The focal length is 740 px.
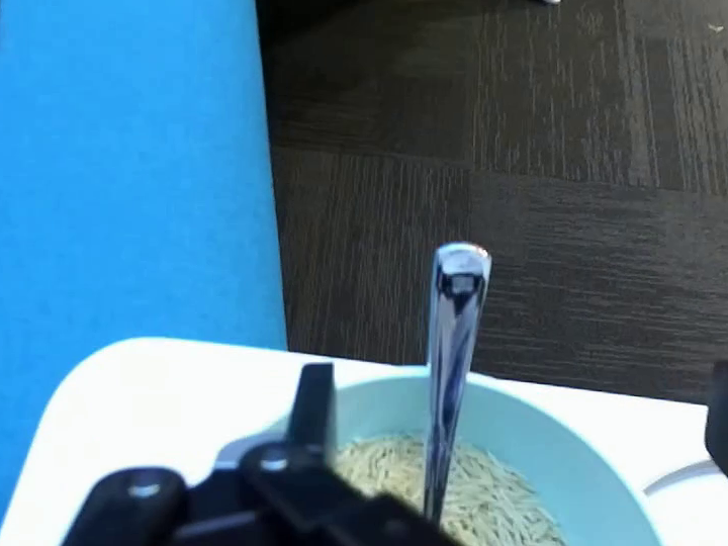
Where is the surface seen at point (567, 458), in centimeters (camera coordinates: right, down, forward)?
(5.9, 5.4, 21.3)

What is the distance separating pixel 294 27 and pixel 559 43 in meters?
0.44

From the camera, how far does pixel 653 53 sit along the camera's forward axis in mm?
1262

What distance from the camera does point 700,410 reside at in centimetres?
29.6

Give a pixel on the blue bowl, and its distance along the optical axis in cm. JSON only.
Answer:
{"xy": [577, 447], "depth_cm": 21.1}

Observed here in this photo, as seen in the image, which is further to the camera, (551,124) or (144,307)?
(551,124)

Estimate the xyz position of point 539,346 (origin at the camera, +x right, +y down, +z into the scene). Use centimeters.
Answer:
(23.5, 9.9, 98.6)

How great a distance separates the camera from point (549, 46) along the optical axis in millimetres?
1251

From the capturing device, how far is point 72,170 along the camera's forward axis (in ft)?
1.76

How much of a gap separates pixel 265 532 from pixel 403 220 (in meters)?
0.97

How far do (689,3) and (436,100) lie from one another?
528mm

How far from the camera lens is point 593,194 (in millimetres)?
1111

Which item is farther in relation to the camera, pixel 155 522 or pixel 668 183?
pixel 668 183

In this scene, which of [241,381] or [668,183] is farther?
[668,183]

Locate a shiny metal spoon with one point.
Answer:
(449, 377)

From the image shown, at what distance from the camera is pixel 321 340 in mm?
978

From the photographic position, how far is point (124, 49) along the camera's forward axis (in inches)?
23.40

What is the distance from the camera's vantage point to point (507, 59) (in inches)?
48.43

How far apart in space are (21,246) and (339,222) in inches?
23.46
